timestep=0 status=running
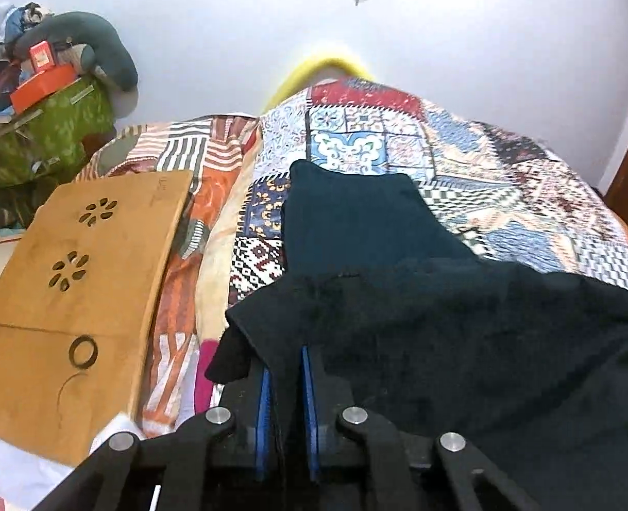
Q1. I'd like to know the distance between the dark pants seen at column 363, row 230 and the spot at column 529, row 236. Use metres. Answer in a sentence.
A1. The distance from the dark pants seen at column 363, row 230 to the spot at column 529, row 236 is 0.225 m.

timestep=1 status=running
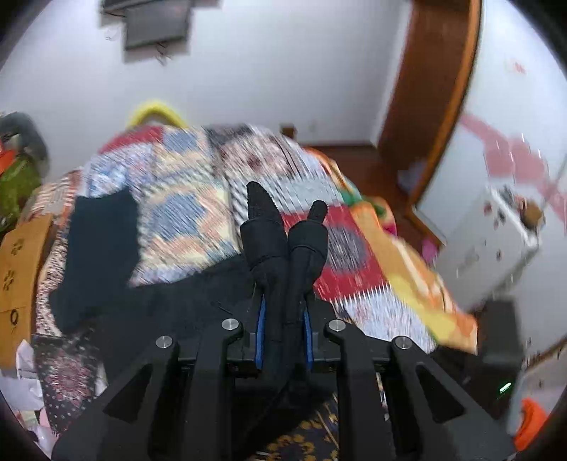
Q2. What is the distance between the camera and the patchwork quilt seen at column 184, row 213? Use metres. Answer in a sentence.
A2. The camera is separated from the patchwork quilt seen at column 184, row 213 by 0.362 m.

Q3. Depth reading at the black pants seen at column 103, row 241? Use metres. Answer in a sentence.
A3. In camera coordinates, the black pants seen at column 103, row 241 have a depth of 0.335 m.

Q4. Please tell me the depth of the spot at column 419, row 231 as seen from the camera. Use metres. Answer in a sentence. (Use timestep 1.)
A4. The depth of the spot at column 419, row 231 is 1.318 m.

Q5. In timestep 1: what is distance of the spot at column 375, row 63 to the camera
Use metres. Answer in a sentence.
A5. The spot at column 375, row 63 sits 1.492 m from the camera.

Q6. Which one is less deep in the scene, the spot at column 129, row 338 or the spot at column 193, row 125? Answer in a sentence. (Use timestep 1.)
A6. For the spot at column 129, row 338 versus the spot at column 193, row 125, closer to the camera is the spot at column 129, row 338.

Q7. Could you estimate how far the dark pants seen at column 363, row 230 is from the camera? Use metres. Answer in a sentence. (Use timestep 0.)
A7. In camera coordinates, the dark pants seen at column 363, row 230 have a depth of 0.392 m.

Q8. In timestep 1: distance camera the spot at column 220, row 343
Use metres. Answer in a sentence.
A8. Judging by eye, the spot at column 220, row 343 is 0.064 m from the camera.

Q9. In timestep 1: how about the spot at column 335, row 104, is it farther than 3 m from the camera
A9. no

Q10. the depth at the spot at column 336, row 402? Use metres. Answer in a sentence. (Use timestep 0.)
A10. The spot at column 336, row 402 has a depth from the camera of 0.078 m.

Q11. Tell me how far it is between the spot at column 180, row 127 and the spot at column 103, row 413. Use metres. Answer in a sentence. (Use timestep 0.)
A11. The straight-line distance between the spot at column 180, row 127 and the spot at column 103, row 413 is 0.710 m.

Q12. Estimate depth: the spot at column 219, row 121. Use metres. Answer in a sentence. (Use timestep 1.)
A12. The camera is separated from the spot at column 219, row 121 by 1.366 m.

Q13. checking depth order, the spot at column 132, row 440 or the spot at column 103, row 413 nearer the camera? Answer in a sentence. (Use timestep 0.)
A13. The nearer to the camera, of the spot at column 132, row 440 and the spot at column 103, row 413, is the spot at column 132, row 440.

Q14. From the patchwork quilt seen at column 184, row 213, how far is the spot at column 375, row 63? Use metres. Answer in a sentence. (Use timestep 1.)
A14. The segment joining the patchwork quilt seen at column 184, row 213 and the spot at column 375, row 63 has a length of 2.184 m.

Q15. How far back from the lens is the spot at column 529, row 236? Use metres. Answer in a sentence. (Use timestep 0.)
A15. The range from the camera to the spot at column 529, row 236 is 0.346 m.

